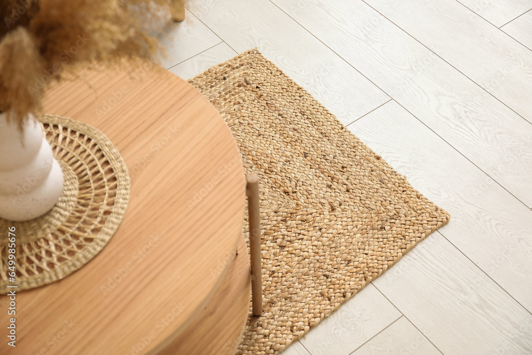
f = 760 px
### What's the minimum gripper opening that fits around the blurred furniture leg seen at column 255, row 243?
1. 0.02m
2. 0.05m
1

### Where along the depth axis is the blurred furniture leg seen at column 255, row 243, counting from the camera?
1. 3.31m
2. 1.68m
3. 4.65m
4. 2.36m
2

